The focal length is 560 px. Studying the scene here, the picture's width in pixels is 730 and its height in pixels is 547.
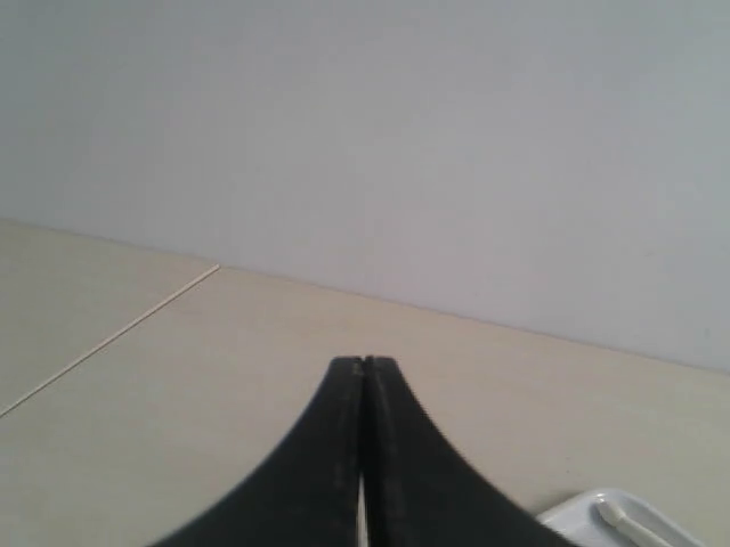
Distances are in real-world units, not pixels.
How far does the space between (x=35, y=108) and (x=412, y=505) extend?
839 mm

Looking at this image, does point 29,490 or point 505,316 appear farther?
point 505,316

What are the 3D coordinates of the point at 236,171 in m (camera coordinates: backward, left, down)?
(-0.703, 0.158, -0.096)

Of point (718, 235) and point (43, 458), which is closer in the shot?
point (43, 458)

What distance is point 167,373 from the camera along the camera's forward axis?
51.9 centimetres

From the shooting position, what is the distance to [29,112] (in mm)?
755

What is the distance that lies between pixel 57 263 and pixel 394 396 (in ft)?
2.40

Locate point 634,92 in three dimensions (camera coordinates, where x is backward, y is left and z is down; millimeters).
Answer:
(-549, -263, -150)

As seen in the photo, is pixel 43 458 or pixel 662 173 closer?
pixel 43 458

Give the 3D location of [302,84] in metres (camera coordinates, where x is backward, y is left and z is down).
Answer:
(-0.638, 0.068, -0.185)

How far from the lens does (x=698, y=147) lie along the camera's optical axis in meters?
0.55

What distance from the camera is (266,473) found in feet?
0.24

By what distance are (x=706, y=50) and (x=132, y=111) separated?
0.63 m

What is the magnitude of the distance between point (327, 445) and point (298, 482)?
11mm

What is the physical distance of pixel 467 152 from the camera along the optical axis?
2.017ft

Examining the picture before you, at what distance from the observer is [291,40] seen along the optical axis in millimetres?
622

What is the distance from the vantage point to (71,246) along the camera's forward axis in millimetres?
770

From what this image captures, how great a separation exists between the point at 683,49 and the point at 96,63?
25.61 inches

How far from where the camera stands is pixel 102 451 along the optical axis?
0.42 m

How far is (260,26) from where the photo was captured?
0.62 metres

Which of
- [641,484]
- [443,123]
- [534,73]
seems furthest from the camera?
[443,123]

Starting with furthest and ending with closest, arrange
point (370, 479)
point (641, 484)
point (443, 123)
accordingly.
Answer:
1. point (443, 123)
2. point (641, 484)
3. point (370, 479)

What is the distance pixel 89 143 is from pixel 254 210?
0.794 ft
